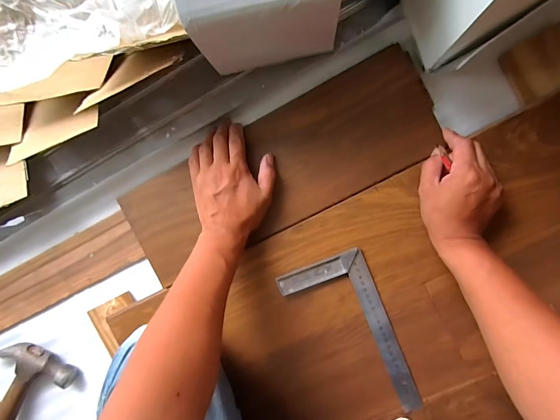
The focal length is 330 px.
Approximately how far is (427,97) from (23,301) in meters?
0.695

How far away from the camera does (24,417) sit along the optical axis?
0.551 m

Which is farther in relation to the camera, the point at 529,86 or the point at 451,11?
the point at 529,86

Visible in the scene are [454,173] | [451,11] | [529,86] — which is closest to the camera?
[451,11]

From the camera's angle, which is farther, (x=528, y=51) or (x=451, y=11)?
(x=528, y=51)

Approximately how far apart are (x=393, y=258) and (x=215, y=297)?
0.252 meters

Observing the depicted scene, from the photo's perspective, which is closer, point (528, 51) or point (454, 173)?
point (454, 173)

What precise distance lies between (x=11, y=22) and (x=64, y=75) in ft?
0.499

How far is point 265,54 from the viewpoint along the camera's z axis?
1.263ft

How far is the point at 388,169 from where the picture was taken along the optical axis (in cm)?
45.8

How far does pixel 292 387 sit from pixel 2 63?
621 millimetres

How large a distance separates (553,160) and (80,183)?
0.651m

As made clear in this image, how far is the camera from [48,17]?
0.442 meters

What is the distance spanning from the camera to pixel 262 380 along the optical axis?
49.3cm

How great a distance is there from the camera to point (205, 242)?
0.411 meters

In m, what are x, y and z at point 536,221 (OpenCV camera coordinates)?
(0.331, 0.016, 0.438)

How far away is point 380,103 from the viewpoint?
0.455 meters

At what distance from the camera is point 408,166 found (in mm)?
453

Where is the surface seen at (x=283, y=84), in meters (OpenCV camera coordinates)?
(0.004, -0.173, 0.472)

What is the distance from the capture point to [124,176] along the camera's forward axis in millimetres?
490

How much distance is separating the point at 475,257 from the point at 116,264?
502mm

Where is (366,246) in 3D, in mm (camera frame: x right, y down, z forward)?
(120, 52, 464)

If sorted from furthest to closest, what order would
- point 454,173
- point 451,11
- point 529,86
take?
point 529,86 → point 454,173 → point 451,11
